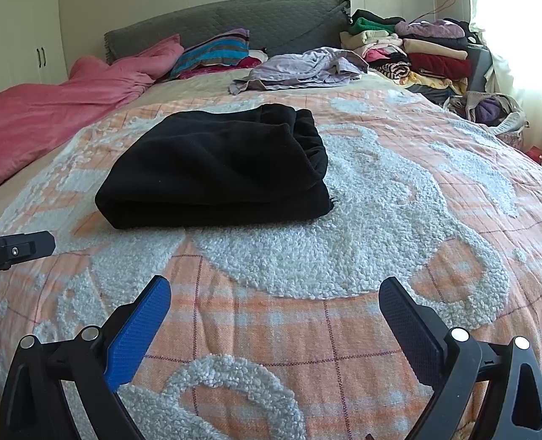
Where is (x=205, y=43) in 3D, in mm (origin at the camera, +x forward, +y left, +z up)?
(1542, 497, 1300)

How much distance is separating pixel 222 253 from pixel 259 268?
0.100 feet

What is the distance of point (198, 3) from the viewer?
1.623m

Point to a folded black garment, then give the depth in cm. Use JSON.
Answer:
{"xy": [214, 176], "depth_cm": 18.8}

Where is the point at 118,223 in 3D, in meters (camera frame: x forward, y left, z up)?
(0.207, 0.139, -0.005)

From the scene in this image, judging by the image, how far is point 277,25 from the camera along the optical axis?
1626 millimetres

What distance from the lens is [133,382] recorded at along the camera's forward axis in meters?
0.114

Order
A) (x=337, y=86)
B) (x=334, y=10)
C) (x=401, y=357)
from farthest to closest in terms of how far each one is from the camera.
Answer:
(x=334, y=10), (x=337, y=86), (x=401, y=357)

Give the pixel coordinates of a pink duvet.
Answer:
(37, 117)

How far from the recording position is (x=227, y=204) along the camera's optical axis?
7.59 inches

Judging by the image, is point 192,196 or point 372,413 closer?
point 372,413

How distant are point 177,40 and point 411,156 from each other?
2.135 metres

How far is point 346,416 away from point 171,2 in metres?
2.706

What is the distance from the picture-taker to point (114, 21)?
1.600m

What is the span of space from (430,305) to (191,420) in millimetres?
157

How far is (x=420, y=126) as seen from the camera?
39.3cm

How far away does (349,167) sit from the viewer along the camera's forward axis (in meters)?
0.287

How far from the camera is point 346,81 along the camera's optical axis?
31.37 inches

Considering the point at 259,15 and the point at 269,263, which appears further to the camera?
the point at 259,15

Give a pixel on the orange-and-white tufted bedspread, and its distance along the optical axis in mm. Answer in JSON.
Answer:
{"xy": [361, 252], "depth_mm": 177}

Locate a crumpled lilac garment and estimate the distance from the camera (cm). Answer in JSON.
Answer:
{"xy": [307, 68], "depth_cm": 79.0}
